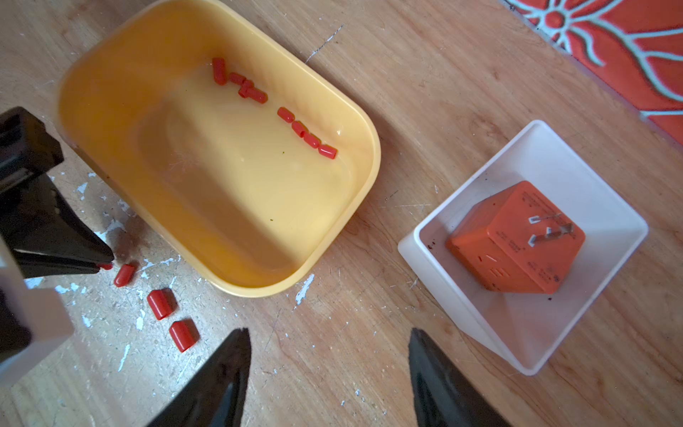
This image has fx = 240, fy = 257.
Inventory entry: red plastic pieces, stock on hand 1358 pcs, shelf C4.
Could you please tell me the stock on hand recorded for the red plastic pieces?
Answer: 1358 pcs
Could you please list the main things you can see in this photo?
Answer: There is a yellow bin, a white bin with an orange cube-shaped plug adapter, small red pieces, a wooden surface, and some dark gripper parts.
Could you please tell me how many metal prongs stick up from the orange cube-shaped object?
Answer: Three prongs
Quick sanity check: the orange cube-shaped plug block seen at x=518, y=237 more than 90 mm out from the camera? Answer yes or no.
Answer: yes
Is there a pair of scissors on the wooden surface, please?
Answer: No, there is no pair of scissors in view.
